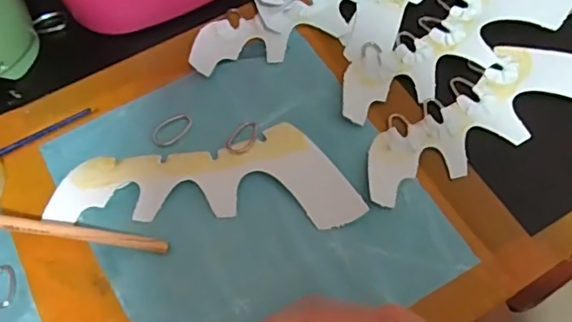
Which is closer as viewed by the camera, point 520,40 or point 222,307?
point 222,307

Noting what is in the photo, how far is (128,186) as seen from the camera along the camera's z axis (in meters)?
0.396

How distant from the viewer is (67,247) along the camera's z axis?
0.380 meters

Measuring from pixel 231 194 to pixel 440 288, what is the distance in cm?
16.3

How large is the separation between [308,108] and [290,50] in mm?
59

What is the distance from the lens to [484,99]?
434 millimetres

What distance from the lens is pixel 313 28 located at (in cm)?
46.5

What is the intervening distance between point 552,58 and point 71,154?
0.400m

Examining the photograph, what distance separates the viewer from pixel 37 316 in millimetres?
361

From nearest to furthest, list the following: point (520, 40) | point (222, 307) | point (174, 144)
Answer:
point (222, 307), point (174, 144), point (520, 40)

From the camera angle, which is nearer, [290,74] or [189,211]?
[189,211]

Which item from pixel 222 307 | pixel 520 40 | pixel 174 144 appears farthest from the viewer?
pixel 520 40

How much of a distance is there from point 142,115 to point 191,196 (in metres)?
0.085

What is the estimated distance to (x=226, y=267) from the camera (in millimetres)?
375

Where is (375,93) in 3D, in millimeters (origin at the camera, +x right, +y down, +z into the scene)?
(72, -54, 431)

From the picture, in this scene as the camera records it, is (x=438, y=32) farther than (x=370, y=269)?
Yes

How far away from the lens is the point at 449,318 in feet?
1.192

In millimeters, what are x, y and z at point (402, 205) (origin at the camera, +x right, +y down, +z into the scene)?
(86, 33, 395)

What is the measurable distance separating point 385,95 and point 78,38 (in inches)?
10.62

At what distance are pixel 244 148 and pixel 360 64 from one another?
0.409ft

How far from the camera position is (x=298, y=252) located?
381 millimetres

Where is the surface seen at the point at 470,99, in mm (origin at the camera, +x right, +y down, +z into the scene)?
(149, -50, 433)

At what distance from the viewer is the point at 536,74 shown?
45.0 cm
